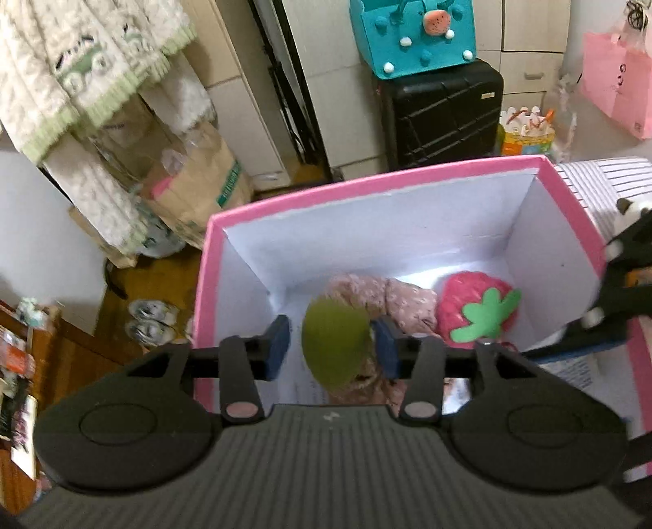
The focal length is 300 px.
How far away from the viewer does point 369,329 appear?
0.156 metres

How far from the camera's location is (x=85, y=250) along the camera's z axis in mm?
942

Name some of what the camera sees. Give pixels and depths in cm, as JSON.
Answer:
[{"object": "floral scrunchie", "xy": [401, 301], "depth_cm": 18.9}, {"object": "strawberry", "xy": [477, 309], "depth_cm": 17.5}, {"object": "green sponge", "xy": [335, 346], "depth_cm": 14.7}, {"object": "pink box", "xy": [367, 185], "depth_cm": 15.8}]

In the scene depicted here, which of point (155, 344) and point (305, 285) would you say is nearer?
point (305, 285)

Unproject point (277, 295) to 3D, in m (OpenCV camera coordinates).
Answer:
(-0.040, 0.034, 0.235)

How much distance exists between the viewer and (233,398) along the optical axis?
0.066 meters

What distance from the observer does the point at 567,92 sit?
0.754m

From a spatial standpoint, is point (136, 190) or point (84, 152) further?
point (136, 190)

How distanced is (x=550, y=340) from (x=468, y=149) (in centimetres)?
84.0

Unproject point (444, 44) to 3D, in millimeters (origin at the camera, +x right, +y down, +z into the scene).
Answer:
(283, -509, 581)

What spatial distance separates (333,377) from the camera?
0.147 meters

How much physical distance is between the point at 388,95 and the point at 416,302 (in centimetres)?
64.5

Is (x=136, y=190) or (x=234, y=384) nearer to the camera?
(x=234, y=384)

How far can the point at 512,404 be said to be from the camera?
55 millimetres

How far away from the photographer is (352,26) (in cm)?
64.9

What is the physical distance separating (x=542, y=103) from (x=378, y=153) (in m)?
0.737

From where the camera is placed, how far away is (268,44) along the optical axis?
864mm

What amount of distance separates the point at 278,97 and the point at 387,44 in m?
0.614
